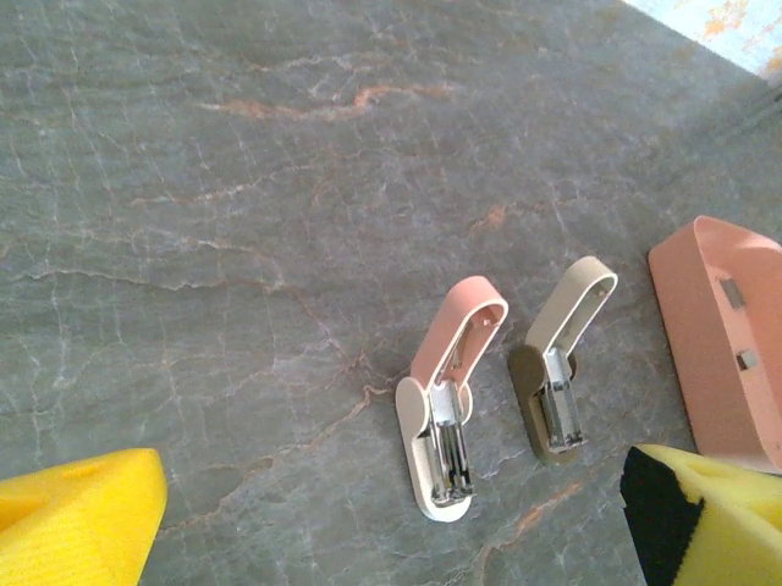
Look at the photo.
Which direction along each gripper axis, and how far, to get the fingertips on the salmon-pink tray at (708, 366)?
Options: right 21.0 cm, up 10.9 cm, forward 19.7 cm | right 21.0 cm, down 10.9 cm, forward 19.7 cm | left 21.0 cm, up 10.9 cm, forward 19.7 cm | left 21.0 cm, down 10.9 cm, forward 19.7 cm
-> right 21.0 cm, down 10.9 cm, forward 19.7 cm
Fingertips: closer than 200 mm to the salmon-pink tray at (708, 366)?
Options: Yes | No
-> No
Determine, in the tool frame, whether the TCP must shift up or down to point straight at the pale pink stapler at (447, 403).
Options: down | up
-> down
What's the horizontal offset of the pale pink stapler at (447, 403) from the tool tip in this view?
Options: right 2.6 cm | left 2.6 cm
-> right 2.6 cm
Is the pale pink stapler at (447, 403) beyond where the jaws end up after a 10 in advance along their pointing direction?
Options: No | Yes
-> No
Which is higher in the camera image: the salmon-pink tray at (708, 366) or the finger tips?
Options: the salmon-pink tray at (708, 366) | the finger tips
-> the salmon-pink tray at (708, 366)
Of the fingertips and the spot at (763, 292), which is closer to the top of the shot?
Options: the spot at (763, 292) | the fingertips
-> the spot at (763, 292)
